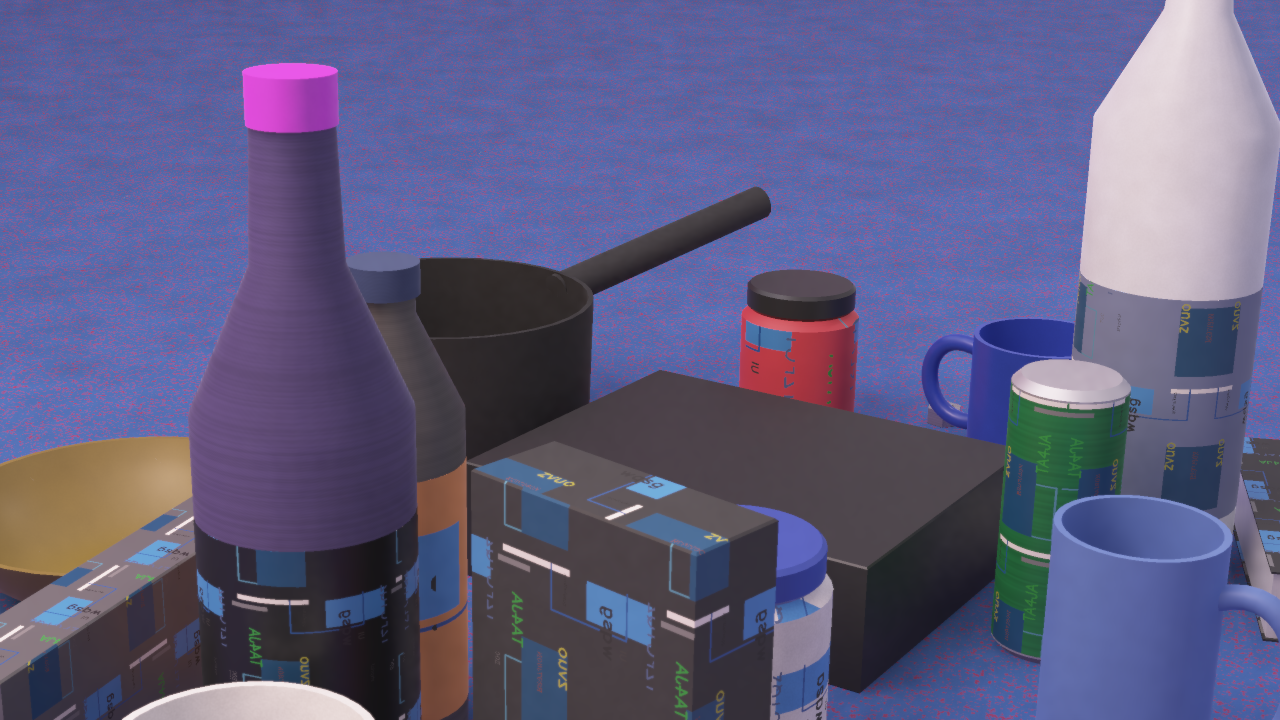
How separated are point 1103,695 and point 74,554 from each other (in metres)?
0.522

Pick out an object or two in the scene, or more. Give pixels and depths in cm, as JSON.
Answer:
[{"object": "jar", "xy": [801, 337], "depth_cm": 113.0}, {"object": "bottle", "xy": [304, 437], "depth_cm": 62.3}]

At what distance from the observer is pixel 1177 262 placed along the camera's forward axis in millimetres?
915

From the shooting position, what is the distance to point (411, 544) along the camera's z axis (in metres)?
0.664

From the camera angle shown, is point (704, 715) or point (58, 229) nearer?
point (704, 715)

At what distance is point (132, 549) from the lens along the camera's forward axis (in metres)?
0.779

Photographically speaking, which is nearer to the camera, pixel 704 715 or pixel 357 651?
pixel 704 715

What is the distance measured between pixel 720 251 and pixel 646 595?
1027 mm

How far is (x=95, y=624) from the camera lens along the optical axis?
71.9cm

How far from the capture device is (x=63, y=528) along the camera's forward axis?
3.274ft

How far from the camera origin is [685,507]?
0.604 meters

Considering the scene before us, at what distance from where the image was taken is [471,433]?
3.480 feet

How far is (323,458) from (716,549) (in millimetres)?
136

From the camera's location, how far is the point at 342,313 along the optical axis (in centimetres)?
63.4

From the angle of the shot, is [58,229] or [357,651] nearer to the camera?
[357,651]

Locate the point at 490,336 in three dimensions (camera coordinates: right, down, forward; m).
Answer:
(-0.081, -0.013, 1.046)

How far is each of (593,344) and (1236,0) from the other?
221.1 centimetres

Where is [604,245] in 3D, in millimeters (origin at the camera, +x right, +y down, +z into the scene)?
(-29, -95, 1612)
